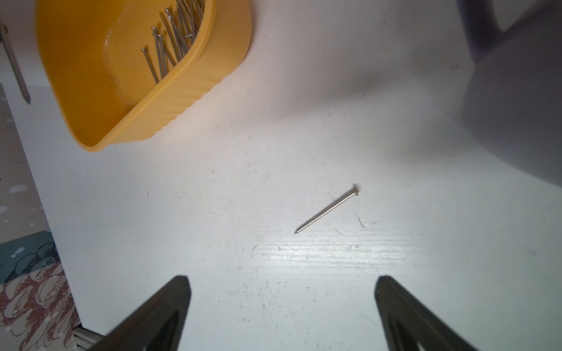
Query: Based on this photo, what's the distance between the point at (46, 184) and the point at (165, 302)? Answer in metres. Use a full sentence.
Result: The vector from the point at (46, 184) to the point at (165, 302) has a length of 0.605 metres.
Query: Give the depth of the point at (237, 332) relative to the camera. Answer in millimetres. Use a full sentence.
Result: The point at (237, 332) lies at roughly 265 millimetres from the camera.
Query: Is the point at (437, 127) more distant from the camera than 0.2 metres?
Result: Nope
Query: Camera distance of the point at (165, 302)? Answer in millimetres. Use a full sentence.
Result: The point at (165, 302) is at a depth of 77 millimetres.
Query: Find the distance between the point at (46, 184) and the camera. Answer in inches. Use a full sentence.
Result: The camera sees the point at (46, 184) at a depth of 17.4 inches.
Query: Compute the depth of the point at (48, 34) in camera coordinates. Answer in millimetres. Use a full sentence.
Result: The point at (48, 34) sits 218 millimetres from the camera.
